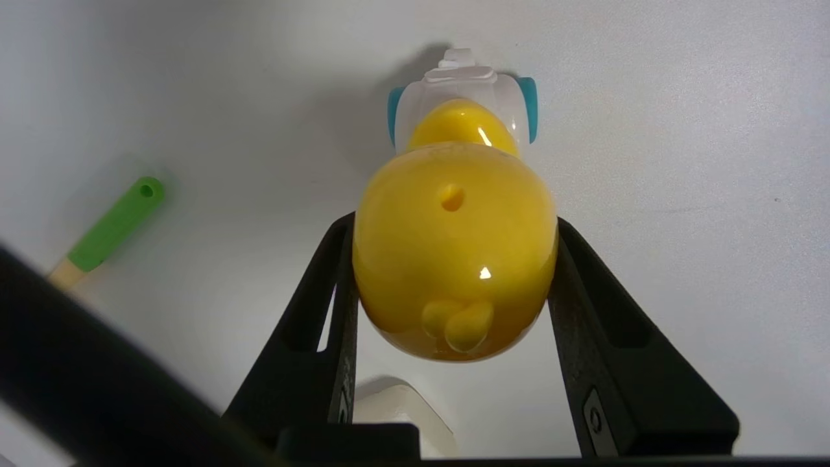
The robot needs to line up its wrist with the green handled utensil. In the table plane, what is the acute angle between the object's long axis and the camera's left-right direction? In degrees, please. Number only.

38

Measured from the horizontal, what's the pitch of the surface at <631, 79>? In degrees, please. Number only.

0

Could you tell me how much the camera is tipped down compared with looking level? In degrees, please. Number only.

65

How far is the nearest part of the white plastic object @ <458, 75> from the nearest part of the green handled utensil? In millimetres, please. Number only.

129

